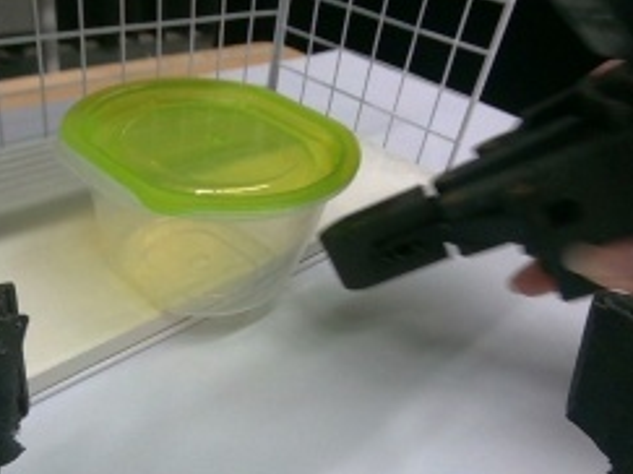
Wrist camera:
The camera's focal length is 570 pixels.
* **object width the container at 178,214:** 103 millimetres
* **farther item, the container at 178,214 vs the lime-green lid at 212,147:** the lime-green lid
